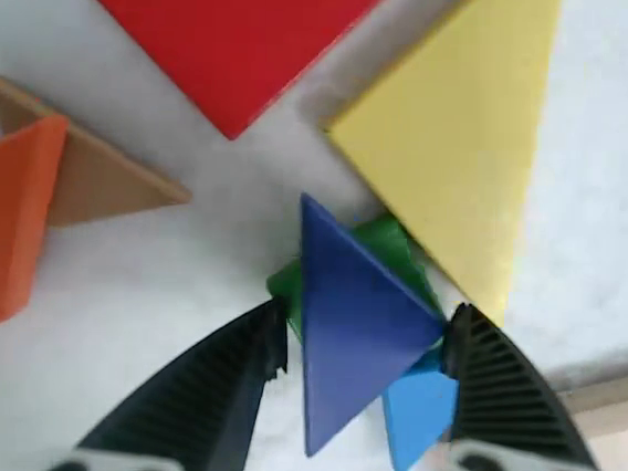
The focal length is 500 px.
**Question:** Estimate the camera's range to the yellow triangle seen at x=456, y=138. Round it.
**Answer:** 11 cm

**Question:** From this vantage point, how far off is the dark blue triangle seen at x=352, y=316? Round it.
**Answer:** 11 cm

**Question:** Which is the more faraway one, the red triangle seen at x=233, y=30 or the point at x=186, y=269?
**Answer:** The point at x=186, y=269

